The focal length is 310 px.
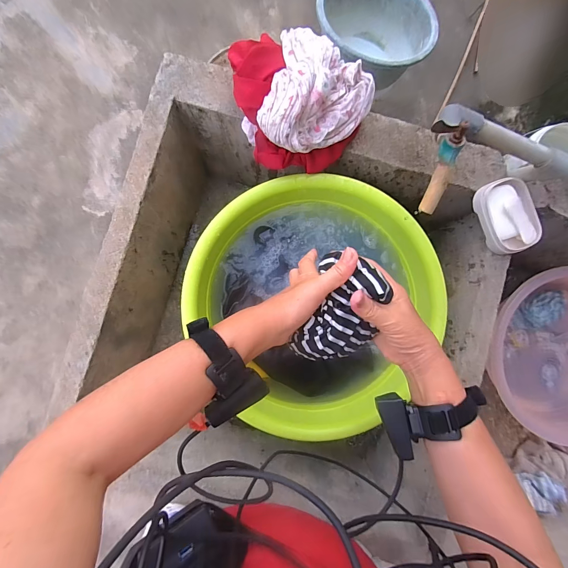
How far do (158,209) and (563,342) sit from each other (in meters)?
1.026

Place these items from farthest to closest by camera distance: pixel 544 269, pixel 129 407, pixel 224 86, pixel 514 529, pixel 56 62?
pixel 56 62
pixel 544 269
pixel 224 86
pixel 514 529
pixel 129 407

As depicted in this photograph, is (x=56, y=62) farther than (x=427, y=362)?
Yes

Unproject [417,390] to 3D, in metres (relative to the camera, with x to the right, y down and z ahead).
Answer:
(0.159, 0.127, 0.372)

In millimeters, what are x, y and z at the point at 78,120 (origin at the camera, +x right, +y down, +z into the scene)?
(-973, -774, 1485)

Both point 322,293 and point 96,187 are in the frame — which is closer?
point 322,293

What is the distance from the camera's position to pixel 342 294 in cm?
36.7

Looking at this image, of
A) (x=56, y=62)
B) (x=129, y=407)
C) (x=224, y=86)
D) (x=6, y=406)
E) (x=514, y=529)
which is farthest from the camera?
(x=56, y=62)

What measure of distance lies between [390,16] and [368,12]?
80mm

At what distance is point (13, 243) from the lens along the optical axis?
1.418m

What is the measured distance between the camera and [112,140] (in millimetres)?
1470

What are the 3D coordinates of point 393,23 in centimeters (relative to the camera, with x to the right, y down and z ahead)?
(40.4, -96.5, 115.8)

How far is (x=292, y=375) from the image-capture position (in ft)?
1.866

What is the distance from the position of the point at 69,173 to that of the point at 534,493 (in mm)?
1945

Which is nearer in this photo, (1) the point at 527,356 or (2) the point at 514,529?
(2) the point at 514,529

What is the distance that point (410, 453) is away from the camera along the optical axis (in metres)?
0.369

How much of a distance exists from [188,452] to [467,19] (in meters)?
2.505

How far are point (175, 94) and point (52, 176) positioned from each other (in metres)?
1.238

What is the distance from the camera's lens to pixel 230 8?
1617 mm

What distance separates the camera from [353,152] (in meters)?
0.541

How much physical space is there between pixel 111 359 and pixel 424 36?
1.346 m

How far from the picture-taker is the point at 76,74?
4.933ft

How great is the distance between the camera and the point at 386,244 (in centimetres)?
59.7
